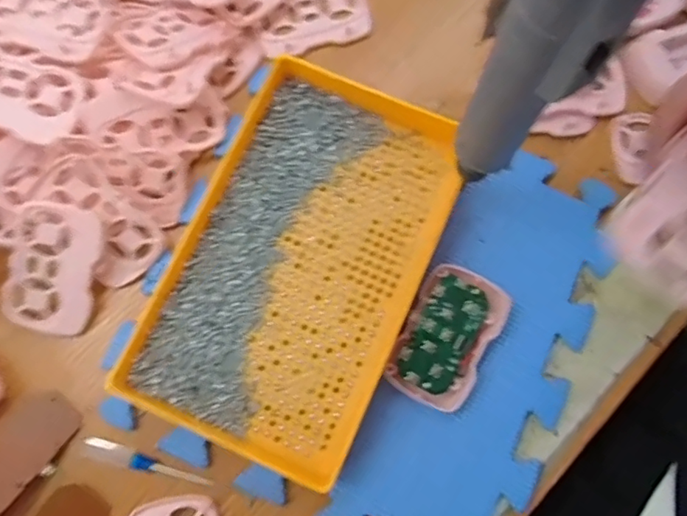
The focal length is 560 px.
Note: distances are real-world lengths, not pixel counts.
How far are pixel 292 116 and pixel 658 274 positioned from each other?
0.248m

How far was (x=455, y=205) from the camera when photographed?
0.388 meters

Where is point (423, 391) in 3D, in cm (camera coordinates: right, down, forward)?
(5.0, 8.4, 35.2)

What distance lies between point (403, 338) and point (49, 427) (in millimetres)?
239

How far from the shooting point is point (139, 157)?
37.6 cm

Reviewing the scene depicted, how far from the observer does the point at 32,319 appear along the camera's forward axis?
37.7cm

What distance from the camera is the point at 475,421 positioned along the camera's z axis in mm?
361

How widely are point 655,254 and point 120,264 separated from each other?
32.3 centimetres

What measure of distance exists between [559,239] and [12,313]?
0.376 meters

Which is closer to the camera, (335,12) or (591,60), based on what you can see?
(591,60)

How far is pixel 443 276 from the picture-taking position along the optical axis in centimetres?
36.8

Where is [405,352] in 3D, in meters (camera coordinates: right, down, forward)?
(0.039, 0.060, 0.355)

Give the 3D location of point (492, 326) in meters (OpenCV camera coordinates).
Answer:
(0.096, 0.045, 0.363)

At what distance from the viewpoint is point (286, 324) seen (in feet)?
1.200

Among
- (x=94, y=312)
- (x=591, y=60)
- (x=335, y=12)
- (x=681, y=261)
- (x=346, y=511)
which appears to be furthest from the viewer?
(x=335, y=12)

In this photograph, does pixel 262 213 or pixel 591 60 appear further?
pixel 262 213

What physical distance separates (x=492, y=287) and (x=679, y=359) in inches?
8.02

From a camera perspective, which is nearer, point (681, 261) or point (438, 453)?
point (681, 261)

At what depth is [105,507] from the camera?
367 mm

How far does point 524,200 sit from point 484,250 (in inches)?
1.84

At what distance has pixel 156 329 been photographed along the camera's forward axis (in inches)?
13.88

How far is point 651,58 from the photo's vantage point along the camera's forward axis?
41.4 centimetres

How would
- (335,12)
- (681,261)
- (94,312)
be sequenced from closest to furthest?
(681,261) → (94,312) → (335,12)
